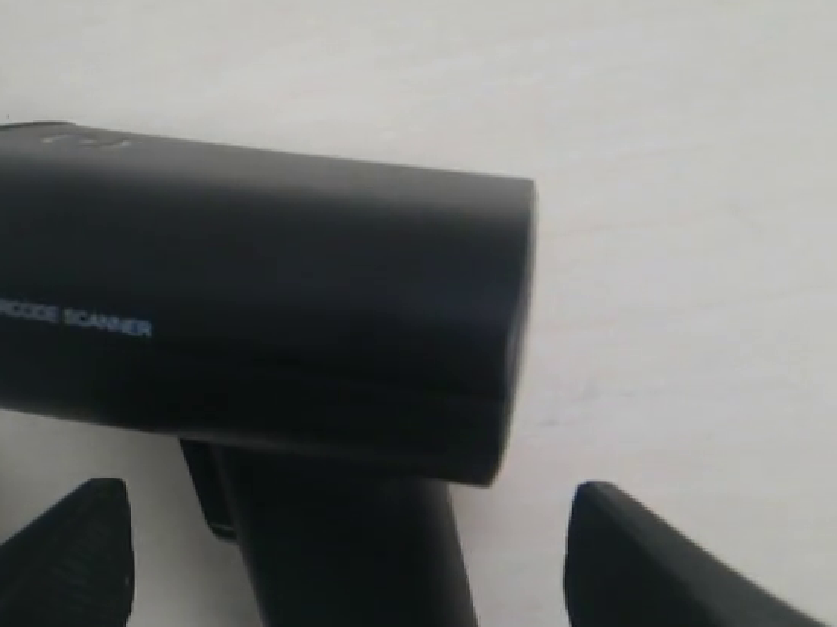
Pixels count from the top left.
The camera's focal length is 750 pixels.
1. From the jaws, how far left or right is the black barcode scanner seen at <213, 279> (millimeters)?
left: 19 mm
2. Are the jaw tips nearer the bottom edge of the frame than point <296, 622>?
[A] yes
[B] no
[B] no
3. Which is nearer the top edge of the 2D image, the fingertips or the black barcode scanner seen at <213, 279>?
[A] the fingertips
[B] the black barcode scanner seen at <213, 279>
[B] the black barcode scanner seen at <213, 279>
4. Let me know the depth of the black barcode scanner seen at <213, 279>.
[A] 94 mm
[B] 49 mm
[A] 94 mm
